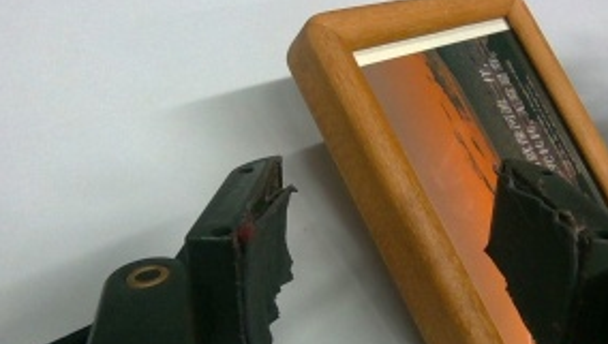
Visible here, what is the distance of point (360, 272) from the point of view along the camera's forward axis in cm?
17.3

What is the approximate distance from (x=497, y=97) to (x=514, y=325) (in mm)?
88

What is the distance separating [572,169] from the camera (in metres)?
0.184

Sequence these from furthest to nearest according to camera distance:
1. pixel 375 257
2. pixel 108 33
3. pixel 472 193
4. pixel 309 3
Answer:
1. pixel 309 3
2. pixel 108 33
3. pixel 375 257
4. pixel 472 193

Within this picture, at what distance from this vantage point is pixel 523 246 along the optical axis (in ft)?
0.278

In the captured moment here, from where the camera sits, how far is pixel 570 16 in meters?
0.347

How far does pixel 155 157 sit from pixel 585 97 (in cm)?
26.8

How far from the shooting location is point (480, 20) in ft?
0.623

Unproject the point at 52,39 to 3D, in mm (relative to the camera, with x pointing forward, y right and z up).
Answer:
(196, -100, 53)

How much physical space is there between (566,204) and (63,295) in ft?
0.450

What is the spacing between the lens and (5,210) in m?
0.153

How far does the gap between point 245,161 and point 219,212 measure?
0.348ft

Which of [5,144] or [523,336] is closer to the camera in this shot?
[523,336]

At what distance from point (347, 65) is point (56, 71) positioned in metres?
0.116

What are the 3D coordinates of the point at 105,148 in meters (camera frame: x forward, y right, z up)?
(0.174, -0.070, 0.008)

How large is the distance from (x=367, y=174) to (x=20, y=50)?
144mm

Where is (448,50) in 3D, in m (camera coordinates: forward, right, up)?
(0.176, 0.056, 0.047)

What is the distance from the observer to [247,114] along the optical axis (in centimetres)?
20.1

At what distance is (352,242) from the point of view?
0.179m

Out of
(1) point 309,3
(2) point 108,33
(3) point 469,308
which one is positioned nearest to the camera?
(3) point 469,308

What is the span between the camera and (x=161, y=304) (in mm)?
66

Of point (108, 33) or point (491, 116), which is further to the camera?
point (108, 33)

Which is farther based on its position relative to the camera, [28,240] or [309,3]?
[309,3]
